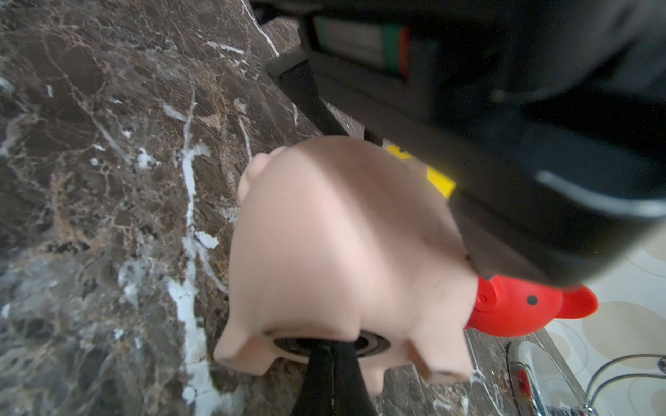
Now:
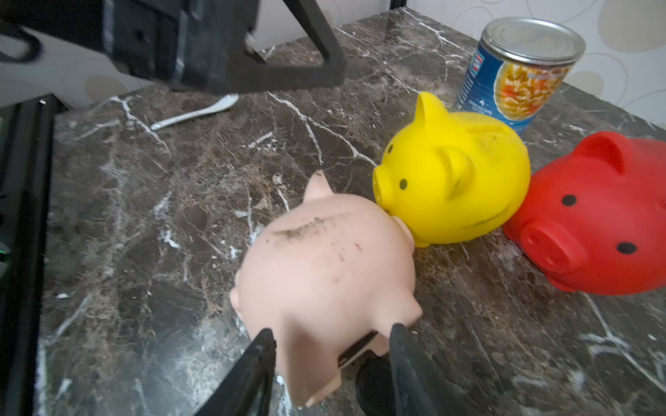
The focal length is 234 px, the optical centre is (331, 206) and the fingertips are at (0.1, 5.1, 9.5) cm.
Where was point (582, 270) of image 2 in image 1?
[498, 312]
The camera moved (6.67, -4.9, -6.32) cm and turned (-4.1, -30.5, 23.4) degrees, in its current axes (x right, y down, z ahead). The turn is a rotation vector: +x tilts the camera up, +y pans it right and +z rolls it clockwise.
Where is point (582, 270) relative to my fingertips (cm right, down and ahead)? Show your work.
Same point in image 1: (498, 312)
Lens distortion: small
Without the rotation = (498, 312) rotated by (4.1, 30.5, -23.4) degrees = (922, 200)
Parallax in x = 922 − 582 = 340 px
Pixels from centre = 922 − 331 = 591 px
Depth = (focal length × move right − pixels from centre × move ahead) ÷ parallax = (234 × 6.67 − 591 × (-6.32)) ÷ 340 = (1560.78 − (-3735.12)) ÷ 340 = 5295.9 ÷ 340 = 15.6 cm
Right of the camera ≈ 16.9 cm
Down from the camera ≈ 4.0 cm
Offset = (right, down, depth) − fingertips = (16.9, 4.0, 15.6) − (0.1, 5.1, 9.5) = (16.8, -1.1, 6.1) cm
Would closing now pinch that exact spot? no
